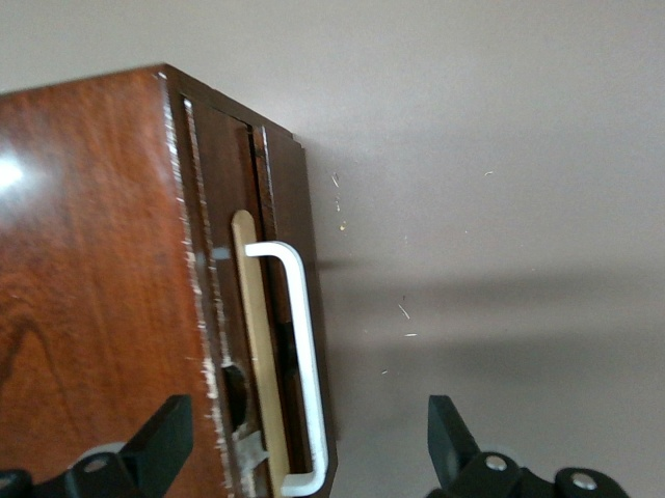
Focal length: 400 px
What's the distance between the gripper's fingertips and the drawer located at column 281, row 312 in cm? Answer: 10.0
